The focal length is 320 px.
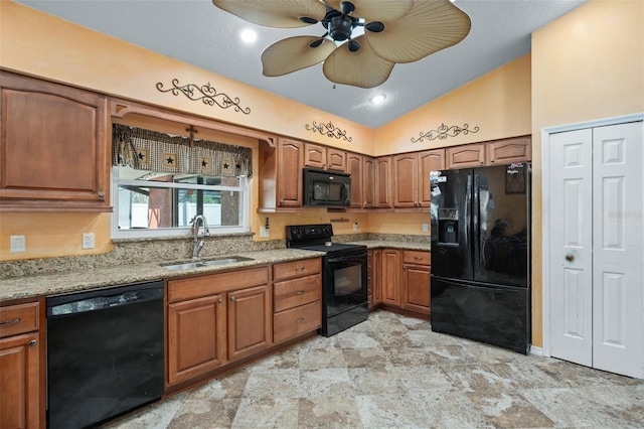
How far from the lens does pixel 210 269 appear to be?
7.89 ft

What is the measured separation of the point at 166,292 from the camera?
221 cm

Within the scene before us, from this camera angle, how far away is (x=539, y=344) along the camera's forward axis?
116 inches

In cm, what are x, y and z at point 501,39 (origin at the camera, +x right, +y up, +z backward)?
(172, 167, -302)

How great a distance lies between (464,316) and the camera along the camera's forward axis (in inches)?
129

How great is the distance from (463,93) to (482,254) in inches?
79.5

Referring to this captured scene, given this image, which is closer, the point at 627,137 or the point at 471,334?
the point at 627,137

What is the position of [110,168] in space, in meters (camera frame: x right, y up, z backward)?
(-1.52, 0.33, -2.28)

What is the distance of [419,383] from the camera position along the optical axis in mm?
2461

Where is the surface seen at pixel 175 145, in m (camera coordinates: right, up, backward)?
(-1.32, 0.62, -2.86)

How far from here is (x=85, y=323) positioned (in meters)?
1.84

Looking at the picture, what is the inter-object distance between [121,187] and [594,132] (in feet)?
13.1

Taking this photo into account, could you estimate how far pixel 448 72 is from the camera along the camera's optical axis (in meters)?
3.48

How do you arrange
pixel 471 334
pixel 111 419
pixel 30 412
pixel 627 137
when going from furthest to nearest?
pixel 471 334 > pixel 627 137 > pixel 111 419 > pixel 30 412

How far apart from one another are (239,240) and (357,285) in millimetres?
1460

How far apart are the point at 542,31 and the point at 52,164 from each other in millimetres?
4098

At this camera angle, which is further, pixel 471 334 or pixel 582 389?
pixel 471 334

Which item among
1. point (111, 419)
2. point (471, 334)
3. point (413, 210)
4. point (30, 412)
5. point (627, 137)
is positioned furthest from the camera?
point (413, 210)

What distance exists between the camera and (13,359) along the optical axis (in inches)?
65.2

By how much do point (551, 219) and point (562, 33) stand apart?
165 cm

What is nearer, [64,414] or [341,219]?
[64,414]

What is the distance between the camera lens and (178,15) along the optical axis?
221 centimetres

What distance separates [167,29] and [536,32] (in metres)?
3.22
